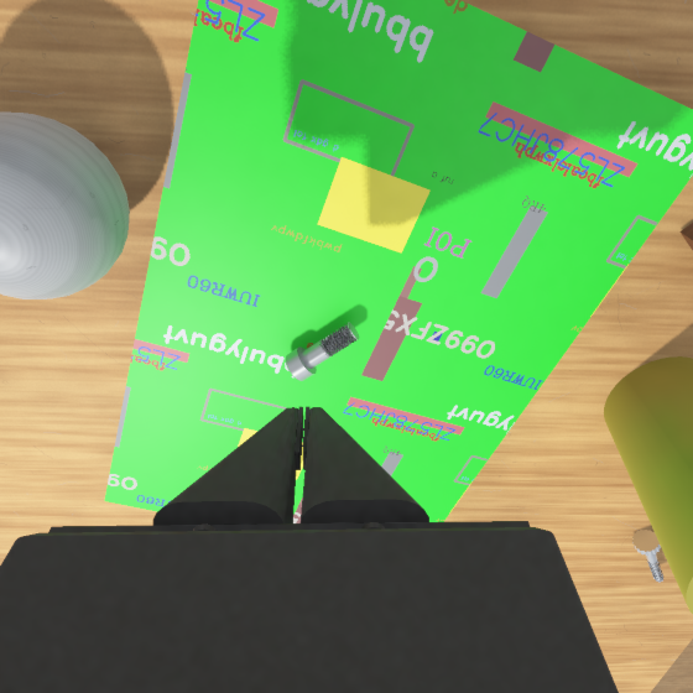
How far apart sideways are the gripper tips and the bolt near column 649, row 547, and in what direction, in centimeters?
right by 18.9 centimeters
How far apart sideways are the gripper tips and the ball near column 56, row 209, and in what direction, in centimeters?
left by 6.8 centimeters
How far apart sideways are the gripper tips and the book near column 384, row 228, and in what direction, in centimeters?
right by 2.7 centimeters
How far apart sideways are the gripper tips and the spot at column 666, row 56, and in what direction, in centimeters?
right by 12.0 centimeters
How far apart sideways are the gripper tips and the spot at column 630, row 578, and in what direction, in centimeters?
right by 19.8 centimeters
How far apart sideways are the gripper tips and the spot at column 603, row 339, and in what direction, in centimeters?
right by 13.0 centimeters
